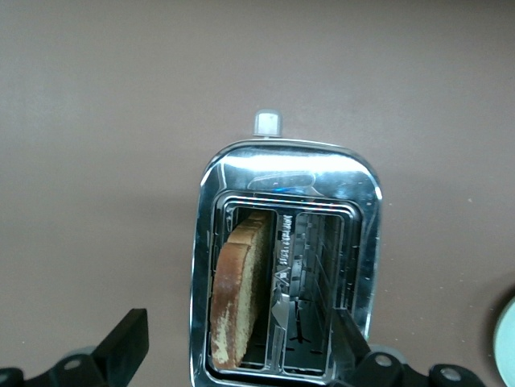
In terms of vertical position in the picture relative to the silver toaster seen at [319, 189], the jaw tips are further down.
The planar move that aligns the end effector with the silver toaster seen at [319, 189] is 5.6 centimeters to the right and 6.0 centimeters up.
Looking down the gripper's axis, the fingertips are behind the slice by 4.7 centimeters.
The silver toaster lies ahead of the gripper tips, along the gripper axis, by 8.7 centimeters.
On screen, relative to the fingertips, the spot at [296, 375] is lower.
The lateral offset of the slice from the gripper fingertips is 0.4 centimeters to the left.
